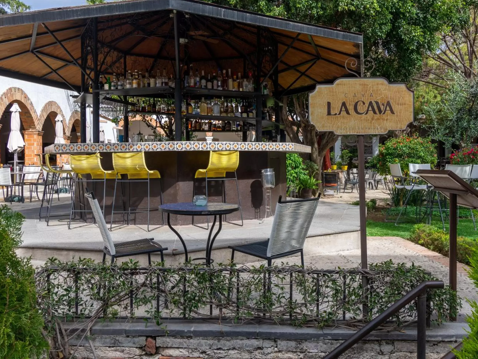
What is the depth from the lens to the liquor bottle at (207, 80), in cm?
836.7
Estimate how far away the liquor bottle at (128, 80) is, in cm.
783.6
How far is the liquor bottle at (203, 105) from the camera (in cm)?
837.5
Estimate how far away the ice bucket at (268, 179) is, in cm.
619.1
